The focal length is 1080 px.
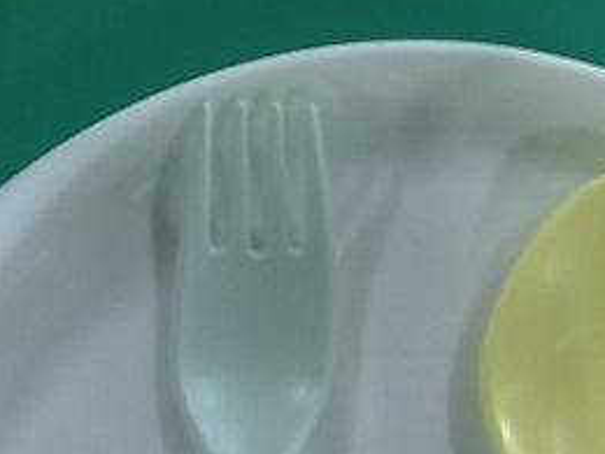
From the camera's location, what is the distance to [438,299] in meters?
0.17

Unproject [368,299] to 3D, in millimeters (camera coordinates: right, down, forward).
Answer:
(11, 11, 172)

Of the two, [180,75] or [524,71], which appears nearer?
[524,71]

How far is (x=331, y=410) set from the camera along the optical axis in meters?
0.17

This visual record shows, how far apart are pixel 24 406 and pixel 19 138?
0.04 metres

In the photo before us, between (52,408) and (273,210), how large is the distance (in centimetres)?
4.6

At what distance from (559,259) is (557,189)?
1.2cm

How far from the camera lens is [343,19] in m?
0.17

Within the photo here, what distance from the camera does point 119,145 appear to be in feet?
0.53

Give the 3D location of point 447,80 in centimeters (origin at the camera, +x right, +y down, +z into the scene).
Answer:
(2.2, -2.2, 16.0)

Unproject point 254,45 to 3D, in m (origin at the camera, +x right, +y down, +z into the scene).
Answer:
(-0.008, -0.029, 0.175)

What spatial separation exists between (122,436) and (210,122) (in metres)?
0.05

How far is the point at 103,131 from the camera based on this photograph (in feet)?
0.52

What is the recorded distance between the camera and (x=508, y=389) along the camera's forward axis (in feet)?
0.54

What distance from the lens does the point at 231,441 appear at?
0.544ft

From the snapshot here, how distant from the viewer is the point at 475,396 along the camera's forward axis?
0.17 m

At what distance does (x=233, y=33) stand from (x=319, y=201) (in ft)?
0.11

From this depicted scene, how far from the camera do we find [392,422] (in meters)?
0.17

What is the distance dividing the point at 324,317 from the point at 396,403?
19mm
